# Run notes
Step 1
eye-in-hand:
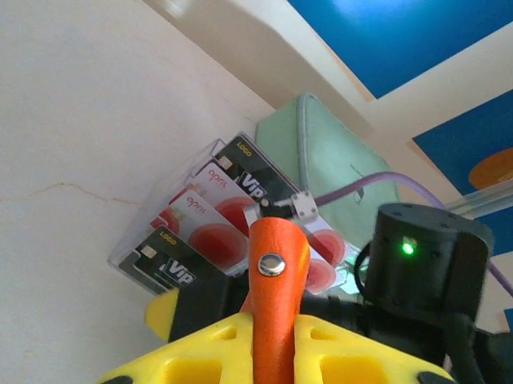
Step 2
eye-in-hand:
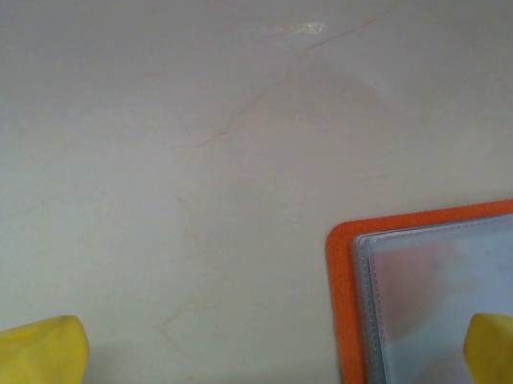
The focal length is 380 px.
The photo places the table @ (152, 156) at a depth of 4.7 inches.
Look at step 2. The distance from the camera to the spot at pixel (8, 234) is 4.5 inches.
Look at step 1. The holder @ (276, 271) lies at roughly 3.5 inches from the camera.
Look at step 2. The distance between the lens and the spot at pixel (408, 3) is 5.1 inches.
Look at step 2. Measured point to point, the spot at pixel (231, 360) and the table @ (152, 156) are 2.7 inches apart.
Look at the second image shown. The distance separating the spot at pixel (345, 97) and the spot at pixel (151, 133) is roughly 2.5 inches.
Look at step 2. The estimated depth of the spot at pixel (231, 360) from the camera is 4.6 inches.
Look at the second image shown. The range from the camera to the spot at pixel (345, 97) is 4.9 inches.
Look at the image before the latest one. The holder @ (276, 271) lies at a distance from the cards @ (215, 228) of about 9.6 inches.
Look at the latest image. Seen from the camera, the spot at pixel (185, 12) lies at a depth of 4.8 inches.
